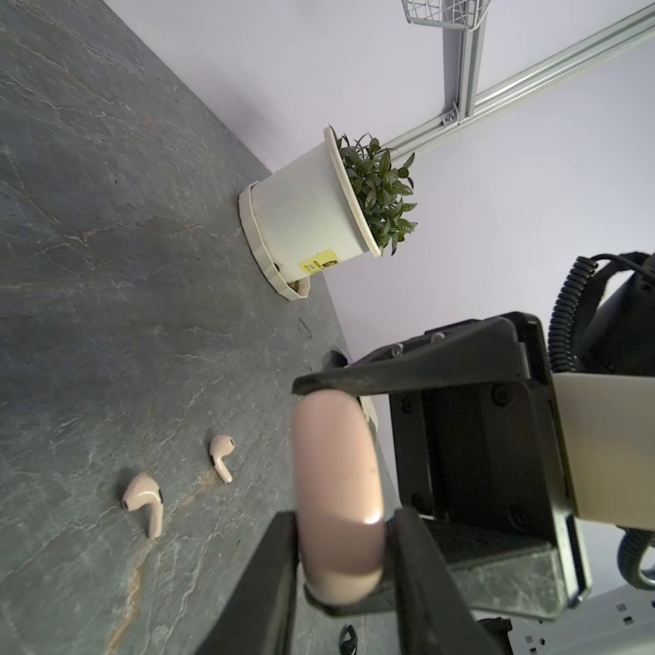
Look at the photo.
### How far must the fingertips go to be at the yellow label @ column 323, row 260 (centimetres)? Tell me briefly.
Close to 41.2 cm.

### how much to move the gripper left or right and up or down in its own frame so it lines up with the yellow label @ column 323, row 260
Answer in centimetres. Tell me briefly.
Move 1.8 cm to the left and 6.3 cm down.

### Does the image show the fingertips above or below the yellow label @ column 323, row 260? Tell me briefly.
In the image, the fingertips are below the yellow label @ column 323, row 260.

